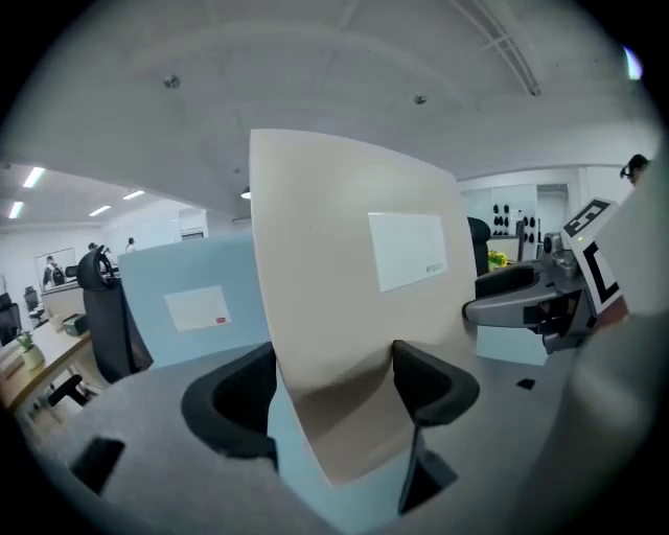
Next: the beige box at pixel (344, 273) or the light blue box at pixel (194, 303), which is closer to the camera?
the beige box
Find the depth of the spot at (353, 181). (in cm)
8.9 cm
i need the depth for the spot at (231, 336)
(in cm)
19.2 cm
